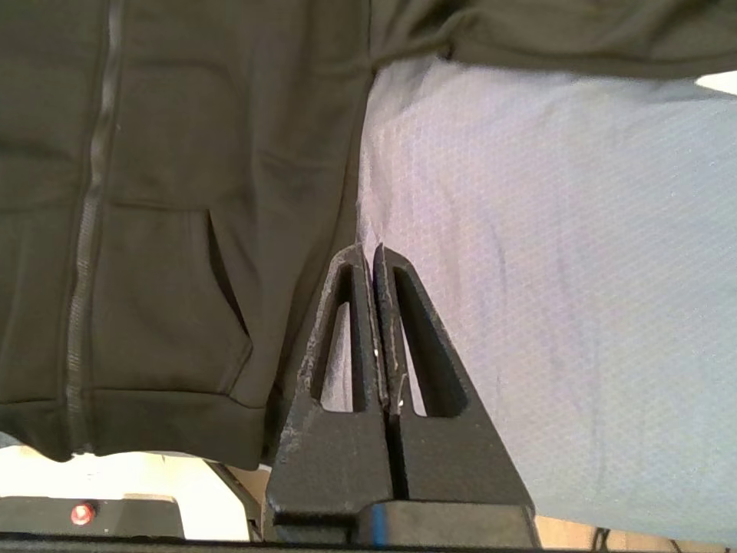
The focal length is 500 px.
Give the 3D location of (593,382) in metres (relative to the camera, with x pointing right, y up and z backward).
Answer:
(0.184, -0.087, -0.424)

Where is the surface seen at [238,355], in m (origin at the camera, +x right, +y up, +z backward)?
(-0.107, -0.065, -0.396)

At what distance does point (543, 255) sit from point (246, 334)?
0.263m

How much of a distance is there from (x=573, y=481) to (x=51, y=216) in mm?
505

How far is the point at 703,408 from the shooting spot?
1.405ft

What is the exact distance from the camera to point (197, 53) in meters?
0.450

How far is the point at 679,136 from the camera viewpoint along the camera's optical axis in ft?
1.583

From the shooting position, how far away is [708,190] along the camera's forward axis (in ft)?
1.547

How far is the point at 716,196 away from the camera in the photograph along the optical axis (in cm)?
47.1

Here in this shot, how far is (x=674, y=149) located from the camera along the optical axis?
0.479 meters

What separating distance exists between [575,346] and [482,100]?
0.235 m

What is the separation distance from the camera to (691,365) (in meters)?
0.432

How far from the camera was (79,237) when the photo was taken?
41.1 centimetres

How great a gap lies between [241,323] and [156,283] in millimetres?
82

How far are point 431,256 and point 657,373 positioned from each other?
0.210 m

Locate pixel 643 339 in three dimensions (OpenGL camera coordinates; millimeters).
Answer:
(228, -52, -432)

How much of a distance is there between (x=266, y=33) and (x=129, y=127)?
0.507ft

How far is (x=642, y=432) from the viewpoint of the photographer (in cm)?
42.4
